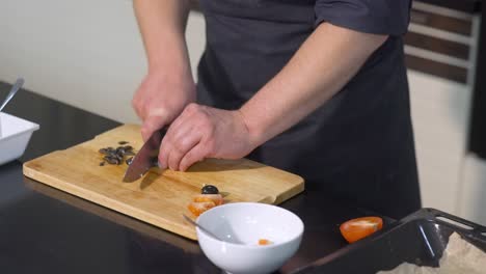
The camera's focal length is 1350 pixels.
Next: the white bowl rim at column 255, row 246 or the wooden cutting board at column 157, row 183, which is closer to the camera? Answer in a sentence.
The white bowl rim is nearer the lens.
